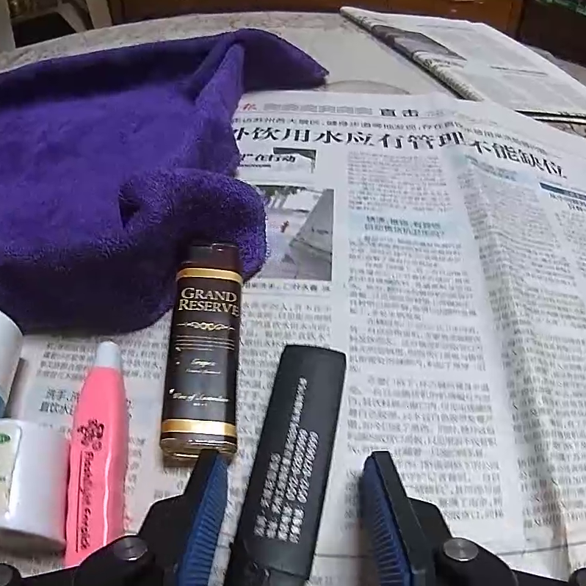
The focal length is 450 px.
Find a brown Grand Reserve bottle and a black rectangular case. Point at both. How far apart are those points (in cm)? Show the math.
Brown Grand Reserve bottle: at (205, 355), depth ≈ 13.6 cm
Black rectangular case: at (290, 480), depth ≈ 11.6 cm
Gap across the image ≈ 4.2 cm
Depth gap = 13.6 − 11.6 = 2.0 cm
Straight-line distance = √(gap across the image² + depth gap²) = √(4.2² + 2.0²) = 4.7 cm
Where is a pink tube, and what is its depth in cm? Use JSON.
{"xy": [98, 443], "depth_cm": 12.0}
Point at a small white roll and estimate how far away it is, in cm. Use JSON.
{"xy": [17, 486], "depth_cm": 9.7}
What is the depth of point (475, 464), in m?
0.129
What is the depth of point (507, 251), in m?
0.179
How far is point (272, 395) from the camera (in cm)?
13.5
